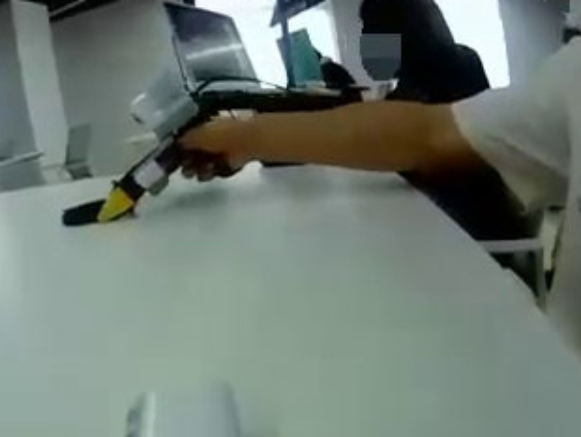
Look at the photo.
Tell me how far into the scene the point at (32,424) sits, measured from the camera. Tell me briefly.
Estimated at 0.129 m.
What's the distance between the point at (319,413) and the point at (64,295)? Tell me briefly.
roughly 0.210 m
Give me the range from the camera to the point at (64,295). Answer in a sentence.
The camera is 0.253 m from the point at (64,295).
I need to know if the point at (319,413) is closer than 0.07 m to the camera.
no
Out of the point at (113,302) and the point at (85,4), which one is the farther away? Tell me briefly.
The point at (85,4).
